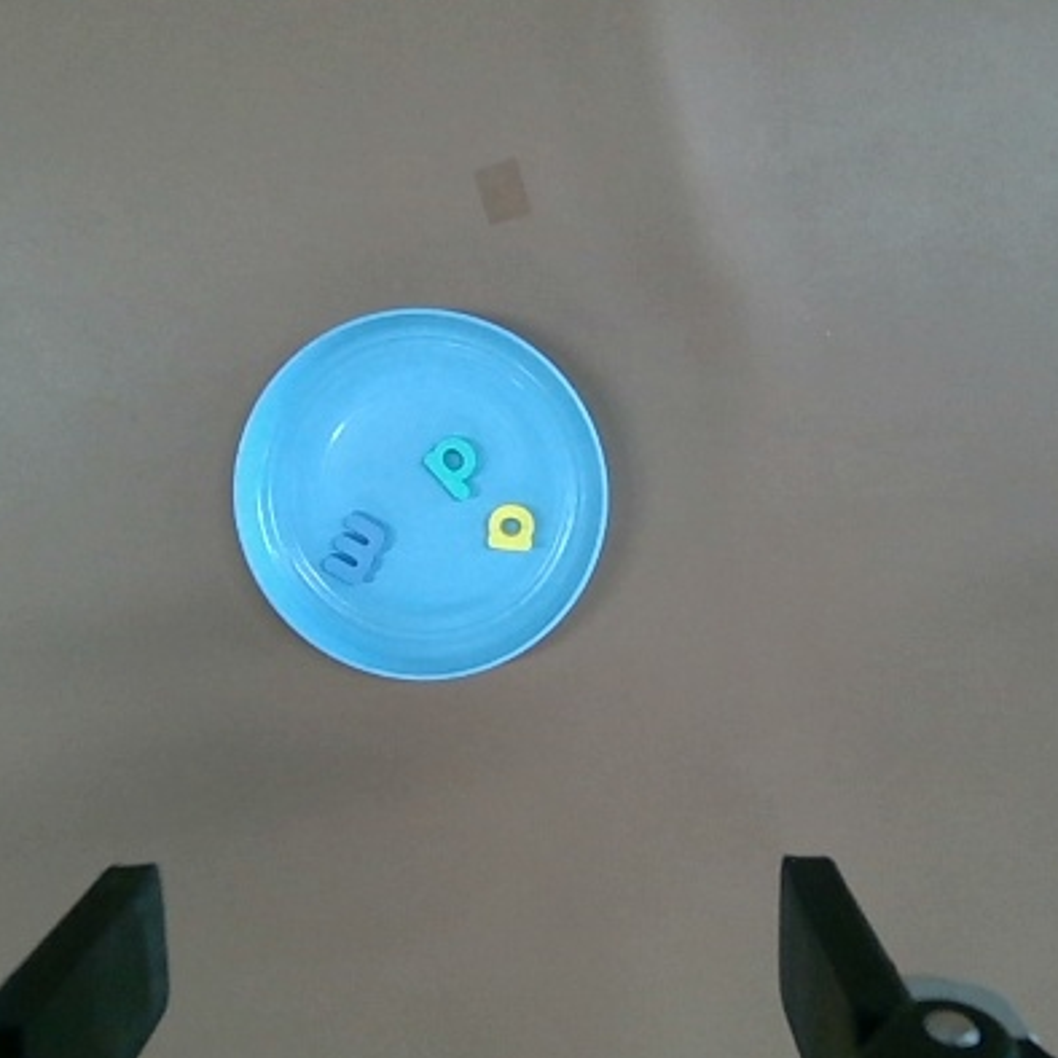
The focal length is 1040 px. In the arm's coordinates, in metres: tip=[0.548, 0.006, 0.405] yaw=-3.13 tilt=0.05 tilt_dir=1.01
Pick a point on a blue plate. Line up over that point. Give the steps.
Blue plate: at (417, 460)
Where the gripper would land: (545, 503)
Error right in the image ~ -0.069 m
Error up in the image ~ 0.025 m
Image right, in the arm's axes = (cos(yaw), sin(yaw)) = (cos(-3.13), sin(-3.13)) = (-1.000, -0.012)
Image up, in the arm's axes = (-sin(yaw), cos(yaw)) = (0.012, -1.000)
Move = error right * image right + error up * image up = -0.069 * (-1.000, -0.012) + 0.025 * (0.012, -1.000) = (0.069, -0.024) m
Target = tip + move = (0.548, 0.006) + (0.069, -0.024) = (0.617, -0.018) m
Length of the move = sqrt(0.069**2 + (-0.024)**2) = 0.073 m
Lined up before moving (within 0.02 m)? 0.073 >= 0.02, so no
